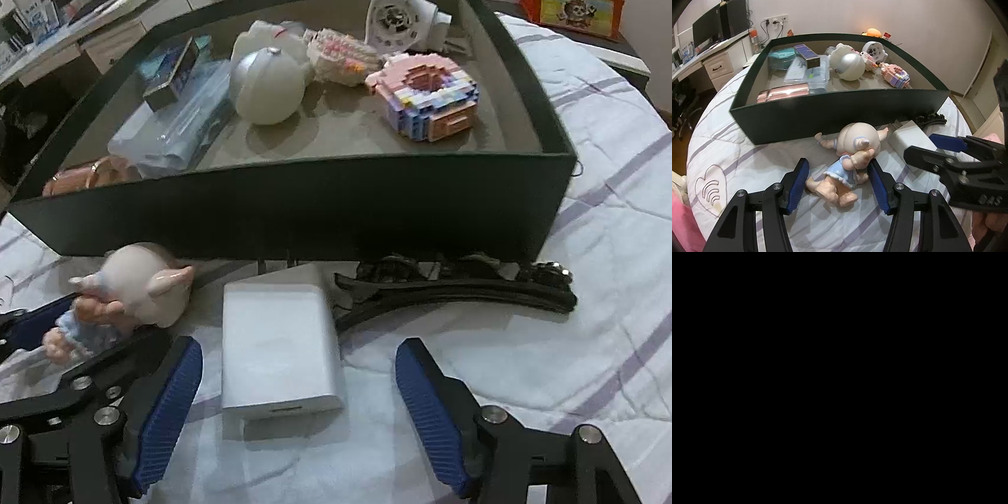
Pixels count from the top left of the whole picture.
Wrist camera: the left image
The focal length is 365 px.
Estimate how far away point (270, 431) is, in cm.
11.9
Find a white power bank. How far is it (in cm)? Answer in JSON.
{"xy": [279, 350], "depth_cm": 11.6}
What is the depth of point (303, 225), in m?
0.131
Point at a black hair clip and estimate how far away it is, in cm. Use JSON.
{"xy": [456, 291], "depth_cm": 12.2}
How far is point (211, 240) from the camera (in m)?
0.155
